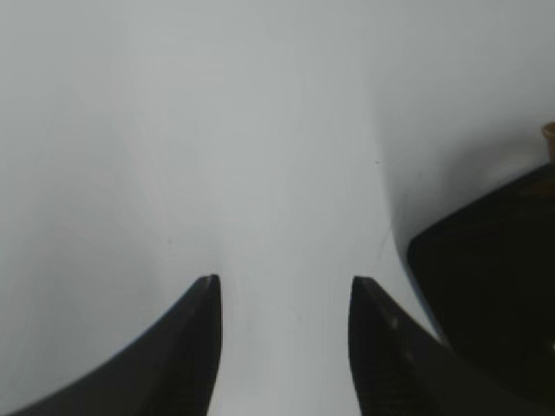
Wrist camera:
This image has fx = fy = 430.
What is the depth gap between the gripper fingertips and the bag at (491, 278), along the approach direction only (centimetres)? Don't use digits.
=> eleven centimetres
How far left or right of the fingertips is the bag at (491, 278) (centimetres)? Don't use digits.
=> right by twelve centimetres
